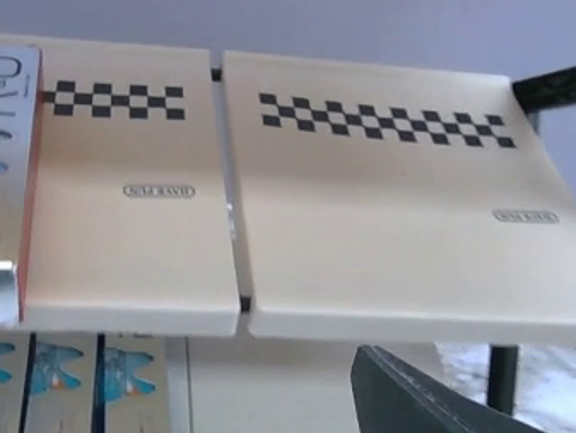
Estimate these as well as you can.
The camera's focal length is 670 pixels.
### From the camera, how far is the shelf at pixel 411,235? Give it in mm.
415

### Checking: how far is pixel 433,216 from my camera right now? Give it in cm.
43.5

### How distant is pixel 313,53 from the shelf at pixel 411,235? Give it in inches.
9.8

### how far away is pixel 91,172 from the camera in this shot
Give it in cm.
39.3

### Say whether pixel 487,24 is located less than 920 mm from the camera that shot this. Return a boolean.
true

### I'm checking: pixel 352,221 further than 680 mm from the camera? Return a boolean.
false

